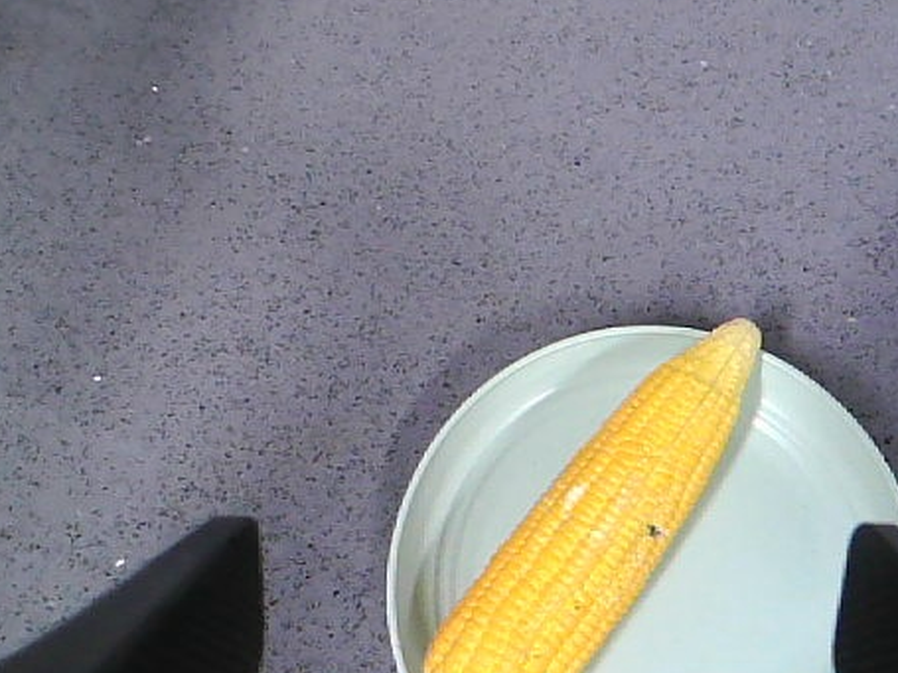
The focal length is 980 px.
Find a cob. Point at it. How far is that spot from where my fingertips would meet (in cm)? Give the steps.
Where the fingertips would meet: pixel (560, 592), depth ≈ 12.0 cm
Cob: pixel (551, 595), depth ≈ 33.7 cm
Forward = object depth - fingertip depth = 33.7 - 12.0 = 21.7 cm
Right of the fingertips ≈ -0.3 cm
Down from the fingertips ≈ 5.5 cm
Distance = sqrt(forward^2 + right^2 + down^2) = sqrt(21.7^2 + (-0.3)^2 + 5.5^2) = 22.4 cm
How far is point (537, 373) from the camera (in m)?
0.405
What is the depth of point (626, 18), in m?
0.496
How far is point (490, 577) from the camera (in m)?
0.347
